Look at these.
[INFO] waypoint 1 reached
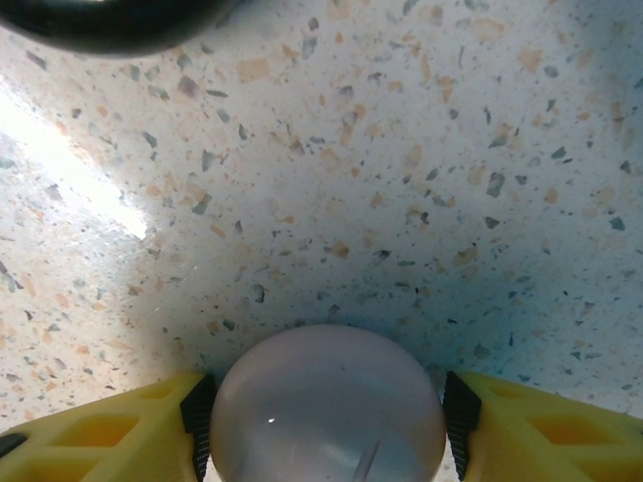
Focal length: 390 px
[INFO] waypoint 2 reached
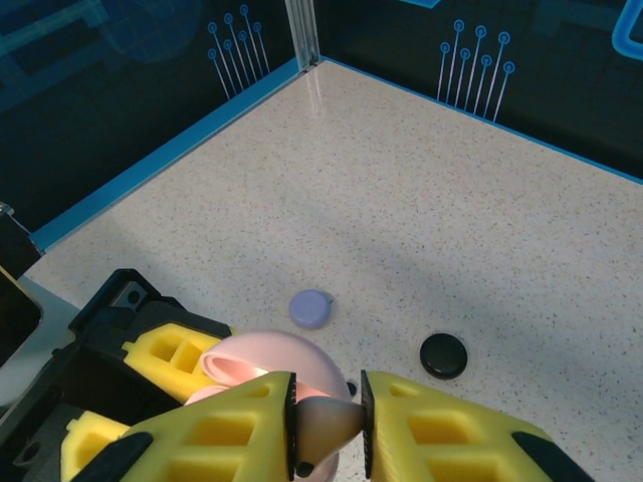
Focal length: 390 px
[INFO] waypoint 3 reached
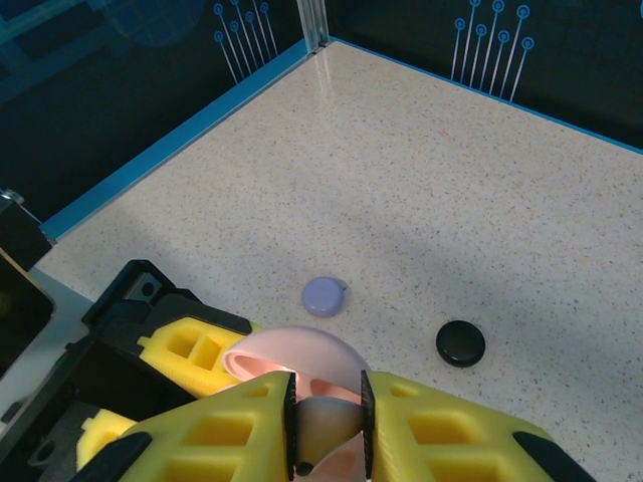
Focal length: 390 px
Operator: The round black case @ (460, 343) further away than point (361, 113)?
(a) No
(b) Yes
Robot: (a)
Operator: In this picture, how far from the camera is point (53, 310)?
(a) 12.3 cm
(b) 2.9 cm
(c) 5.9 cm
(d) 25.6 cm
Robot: (a)
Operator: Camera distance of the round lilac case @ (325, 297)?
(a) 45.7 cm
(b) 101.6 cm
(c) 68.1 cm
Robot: (a)
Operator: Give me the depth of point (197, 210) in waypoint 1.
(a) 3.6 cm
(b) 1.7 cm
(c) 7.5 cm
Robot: (c)
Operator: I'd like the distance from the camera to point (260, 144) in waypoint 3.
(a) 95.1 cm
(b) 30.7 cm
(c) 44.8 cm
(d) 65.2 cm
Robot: (d)
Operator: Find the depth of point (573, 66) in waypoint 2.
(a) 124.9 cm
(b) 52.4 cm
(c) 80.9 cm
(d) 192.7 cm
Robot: (b)
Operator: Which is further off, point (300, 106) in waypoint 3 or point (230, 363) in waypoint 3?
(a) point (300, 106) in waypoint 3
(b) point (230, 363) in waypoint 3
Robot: (a)
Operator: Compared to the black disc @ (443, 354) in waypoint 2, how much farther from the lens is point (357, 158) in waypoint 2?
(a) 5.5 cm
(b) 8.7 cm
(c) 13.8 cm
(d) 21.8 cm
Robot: (d)
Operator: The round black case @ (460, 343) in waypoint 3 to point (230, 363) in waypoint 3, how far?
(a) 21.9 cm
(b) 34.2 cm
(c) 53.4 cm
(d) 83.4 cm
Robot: (b)
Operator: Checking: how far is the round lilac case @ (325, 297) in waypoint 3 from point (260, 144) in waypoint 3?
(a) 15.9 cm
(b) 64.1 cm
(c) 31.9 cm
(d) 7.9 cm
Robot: (c)
